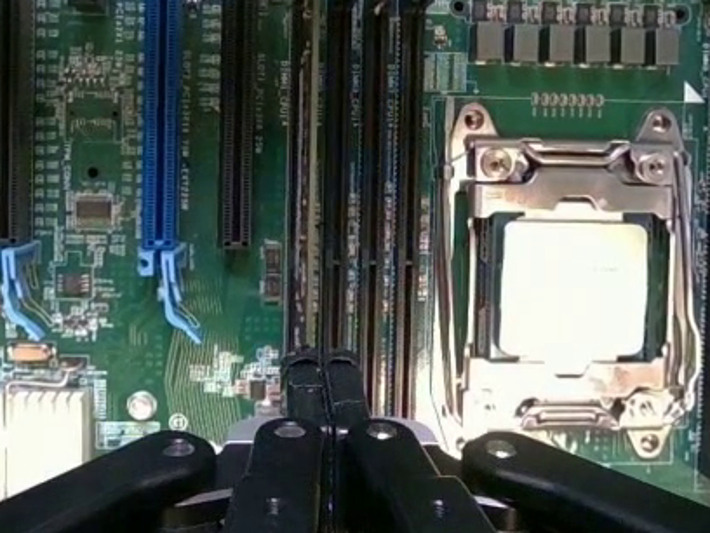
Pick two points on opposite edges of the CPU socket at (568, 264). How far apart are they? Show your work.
Real size ≈ 8.2 cm
Edge pixels: (563, 429), (573, 142)
Apparent size = sqrt((573 - 563)^2 + (429 - 142)^2) = 287 px
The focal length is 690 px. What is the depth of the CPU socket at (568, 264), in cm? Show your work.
Distance = focal length * real size / apparent size = 690 * 8.2 / 287 = 19.7 cm
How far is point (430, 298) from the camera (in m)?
0.195
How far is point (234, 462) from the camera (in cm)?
10.8
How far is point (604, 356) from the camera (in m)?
0.193
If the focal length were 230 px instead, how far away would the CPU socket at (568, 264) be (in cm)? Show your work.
Distance = focal length * real size / apparent size = 230 * 8.2 / 287 = 6.6 cm
